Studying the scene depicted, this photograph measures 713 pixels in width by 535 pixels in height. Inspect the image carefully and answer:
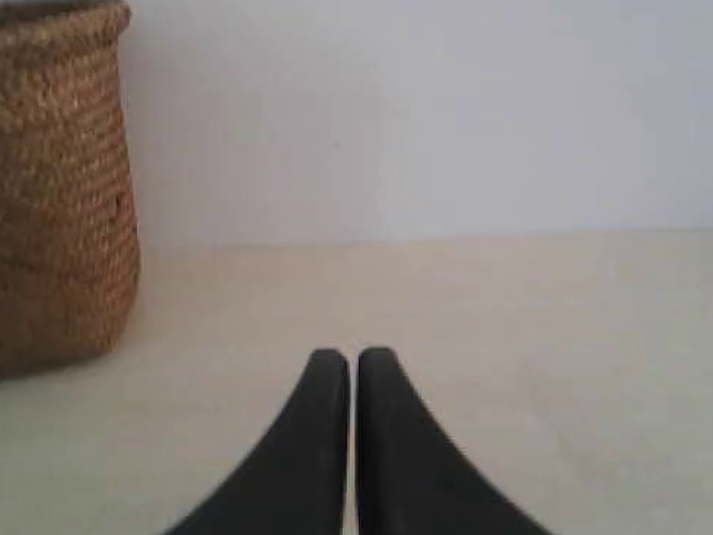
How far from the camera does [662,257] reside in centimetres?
63.8

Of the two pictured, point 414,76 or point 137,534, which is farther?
point 414,76

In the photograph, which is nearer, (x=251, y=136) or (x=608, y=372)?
(x=608, y=372)

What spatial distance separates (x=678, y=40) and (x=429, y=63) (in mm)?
215

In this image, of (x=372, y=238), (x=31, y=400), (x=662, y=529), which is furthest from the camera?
(x=372, y=238)

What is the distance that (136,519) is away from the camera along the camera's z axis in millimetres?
401

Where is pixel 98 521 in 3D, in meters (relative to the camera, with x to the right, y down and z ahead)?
(-0.138, 0.135, 0.403)

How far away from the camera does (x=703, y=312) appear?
1.810ft

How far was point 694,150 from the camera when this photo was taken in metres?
0.657

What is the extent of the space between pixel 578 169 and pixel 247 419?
38.8 cm

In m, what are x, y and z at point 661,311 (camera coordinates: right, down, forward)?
(0.233, 0.033, 0.557)

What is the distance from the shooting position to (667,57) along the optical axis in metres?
0.618

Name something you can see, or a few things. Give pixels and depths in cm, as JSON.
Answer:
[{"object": "basket", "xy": [15, 185], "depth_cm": 46.3}]

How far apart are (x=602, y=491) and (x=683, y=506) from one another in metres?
0.039

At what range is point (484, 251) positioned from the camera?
665 mm

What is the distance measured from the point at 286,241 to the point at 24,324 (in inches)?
10.32

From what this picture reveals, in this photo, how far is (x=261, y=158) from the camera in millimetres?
664

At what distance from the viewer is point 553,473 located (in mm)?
414
